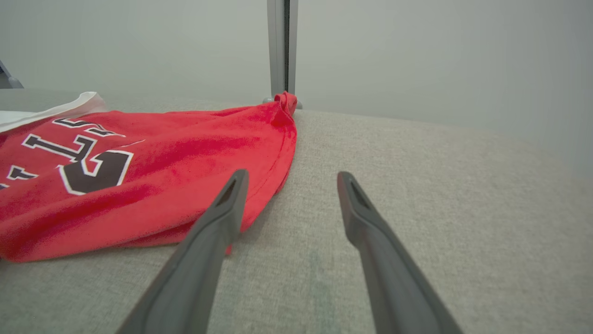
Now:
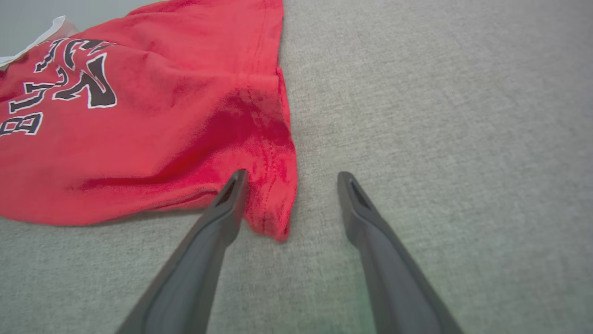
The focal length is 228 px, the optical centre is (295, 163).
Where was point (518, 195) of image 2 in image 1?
out of view
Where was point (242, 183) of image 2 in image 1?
on the gripper
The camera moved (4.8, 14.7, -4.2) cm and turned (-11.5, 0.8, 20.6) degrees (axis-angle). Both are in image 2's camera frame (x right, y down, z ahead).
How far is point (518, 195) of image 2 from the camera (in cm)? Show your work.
Same point in image 1: out of view, so can't triangulate
Depth by eye ≈ 9.1 cm
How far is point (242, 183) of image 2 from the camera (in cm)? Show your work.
Same point in image 1: it moves with the camera, so can't triangulate
Depth by eye ≈ 9.6 cm
